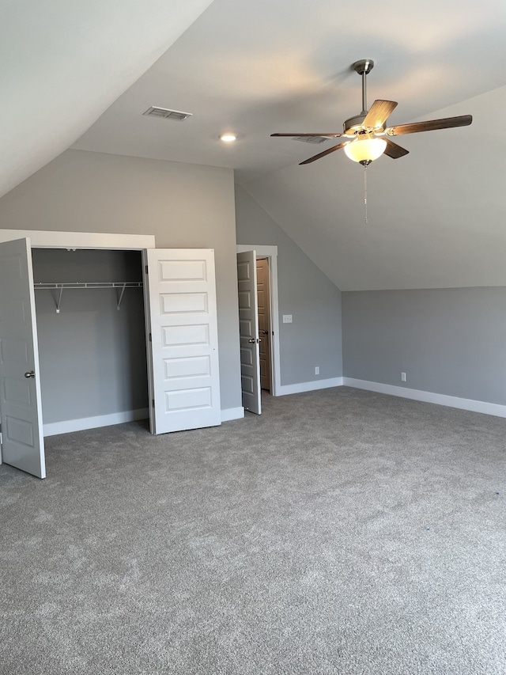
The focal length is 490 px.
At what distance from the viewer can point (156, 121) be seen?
167 inches

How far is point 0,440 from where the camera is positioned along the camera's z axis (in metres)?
4.66

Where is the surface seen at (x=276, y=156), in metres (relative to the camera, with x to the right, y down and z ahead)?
(0.26, -2.03, 5.43)

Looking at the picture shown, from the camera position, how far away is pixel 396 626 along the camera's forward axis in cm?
223

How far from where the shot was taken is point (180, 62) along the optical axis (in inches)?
127

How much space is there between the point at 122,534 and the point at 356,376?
5338 mm

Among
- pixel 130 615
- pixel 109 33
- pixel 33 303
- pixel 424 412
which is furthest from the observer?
pixel 424 412

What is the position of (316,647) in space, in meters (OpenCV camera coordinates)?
(0.28, 1.34, 2.11)

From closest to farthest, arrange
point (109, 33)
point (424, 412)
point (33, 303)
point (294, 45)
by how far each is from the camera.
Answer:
point (109, 33)
point (294, 45)
point (33, 303)
point (424, 412)

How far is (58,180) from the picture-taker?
16.0 ft

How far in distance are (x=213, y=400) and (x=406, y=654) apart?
12.5 ft

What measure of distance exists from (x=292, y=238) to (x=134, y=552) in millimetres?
5420

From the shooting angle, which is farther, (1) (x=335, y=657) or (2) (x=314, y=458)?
(2) (x=314, y=458)

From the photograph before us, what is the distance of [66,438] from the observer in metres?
5.37

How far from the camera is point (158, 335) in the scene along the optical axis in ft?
17.5

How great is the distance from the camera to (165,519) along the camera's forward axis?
3.38 m

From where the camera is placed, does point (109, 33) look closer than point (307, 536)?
Yes

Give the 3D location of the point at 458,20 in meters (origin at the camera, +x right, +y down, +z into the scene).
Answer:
(1.19, -1.83, 2.81)

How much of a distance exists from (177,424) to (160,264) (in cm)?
179

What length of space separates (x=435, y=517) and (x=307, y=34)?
10.5 feet

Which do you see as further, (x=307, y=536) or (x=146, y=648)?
(x=307, y=536)

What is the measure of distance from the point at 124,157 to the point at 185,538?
3.95m

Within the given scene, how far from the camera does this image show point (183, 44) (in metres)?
2.98
